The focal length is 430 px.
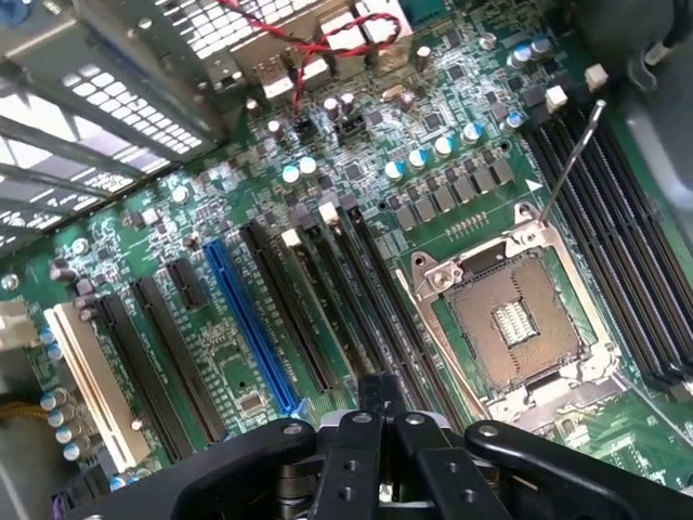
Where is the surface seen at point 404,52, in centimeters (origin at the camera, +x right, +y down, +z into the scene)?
(2.7, -9.9, 19.7)

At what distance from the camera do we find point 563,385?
0.201m

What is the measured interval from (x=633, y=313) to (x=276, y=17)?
0.695 feet

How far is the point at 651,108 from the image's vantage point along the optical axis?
193 millimetres

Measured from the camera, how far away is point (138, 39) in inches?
5.50

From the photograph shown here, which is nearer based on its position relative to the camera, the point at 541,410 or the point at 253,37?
the point at 253,37

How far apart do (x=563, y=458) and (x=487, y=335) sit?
119 mm

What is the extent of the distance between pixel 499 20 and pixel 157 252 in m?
0.207

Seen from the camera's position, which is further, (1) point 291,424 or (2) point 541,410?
(2) point 541,410

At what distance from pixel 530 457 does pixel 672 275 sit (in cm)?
16.2

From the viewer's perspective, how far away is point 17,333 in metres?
0.205

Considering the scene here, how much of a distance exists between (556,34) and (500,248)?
0.360 ft

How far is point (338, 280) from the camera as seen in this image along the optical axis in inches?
8.16

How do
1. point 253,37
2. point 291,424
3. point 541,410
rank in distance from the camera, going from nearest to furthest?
point 291,424 → point 253,37 → point 541,410

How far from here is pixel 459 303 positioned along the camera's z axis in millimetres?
207

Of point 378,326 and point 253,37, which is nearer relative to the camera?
point 253,37

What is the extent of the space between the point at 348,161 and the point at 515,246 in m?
0.092

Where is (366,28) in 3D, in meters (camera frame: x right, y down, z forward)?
(0.009, -0.102, 0.182)

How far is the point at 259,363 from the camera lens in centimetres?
20.2

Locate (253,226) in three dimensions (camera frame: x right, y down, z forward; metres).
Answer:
(-0.044, -0.018, 0.204)

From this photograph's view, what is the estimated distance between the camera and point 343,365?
212 millimetres

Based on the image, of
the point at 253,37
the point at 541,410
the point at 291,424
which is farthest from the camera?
the point at 541,410

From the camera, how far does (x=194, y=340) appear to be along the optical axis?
0.708ft
